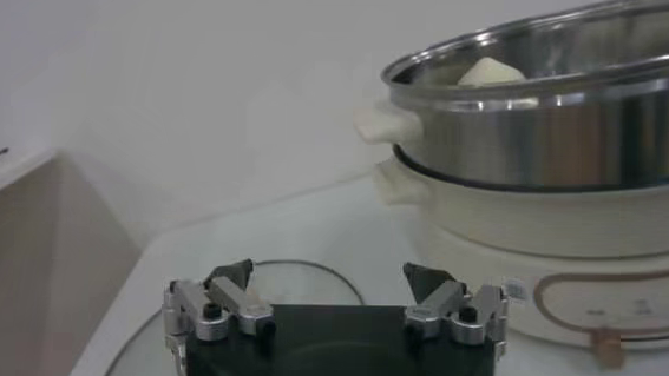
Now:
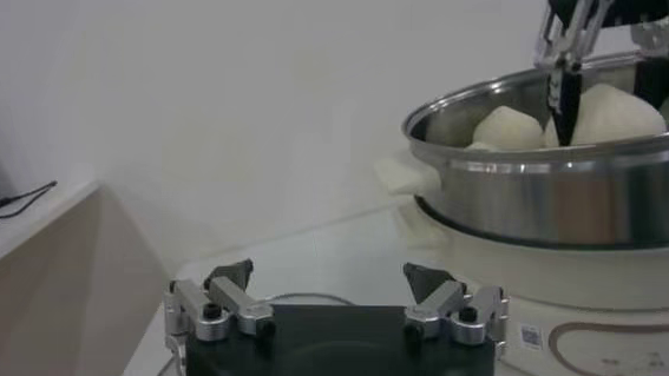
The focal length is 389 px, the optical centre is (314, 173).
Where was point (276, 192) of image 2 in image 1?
[250, 159]
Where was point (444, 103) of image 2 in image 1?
[426, 55]
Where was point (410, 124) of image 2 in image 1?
[390, 72]
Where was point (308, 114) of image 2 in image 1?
[282, 76]
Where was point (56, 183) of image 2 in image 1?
[7, 150]
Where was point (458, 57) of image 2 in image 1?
[439, 15]
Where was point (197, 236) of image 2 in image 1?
[167, 207]
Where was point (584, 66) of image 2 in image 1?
[572, 16]
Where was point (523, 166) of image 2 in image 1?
[509, 103]
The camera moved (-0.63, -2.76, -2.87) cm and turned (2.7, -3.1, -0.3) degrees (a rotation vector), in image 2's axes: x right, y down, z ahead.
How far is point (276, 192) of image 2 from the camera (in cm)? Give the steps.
In image 1: (250, 159)
Lens distortion: small
With the camera's turn undone = (250, 159) rotated by (-2.7, 3.1, 0.3) degrees = (272, 177)
Parallax in y = 177 − 192 = -15 px
Pixels from centre = 177 − 173 = 4 px
Depth = (focal length × move down − pixels from centre × move ahead) / parallax = (389 × (-2.76) − 4 × (-2.87)) / (-15) = (-1073.64 − (-11.48)) / (-15) = -1062.16 / (-15) = 70.8 cm
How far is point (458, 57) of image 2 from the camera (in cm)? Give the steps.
In image 1: (439, 15)
Lens distortion: small
With the camera's turn undone = (439, 15) rotated by (-2.7, 3.1, 0.3) degrees = (461, 34)
Parallax in y = 34 − 57 = -23 px
Pixels from centre = 34 − 173 = -139 px
Depth = (focal length × move down − pixels from centre × move ahead) / parallax = (389 × (-2.76) − (-139) × (-2.87)) / (-23) = (-1073.64 − 398.93) / (-23) = -1472.57 / (-23) = 64.0 cm
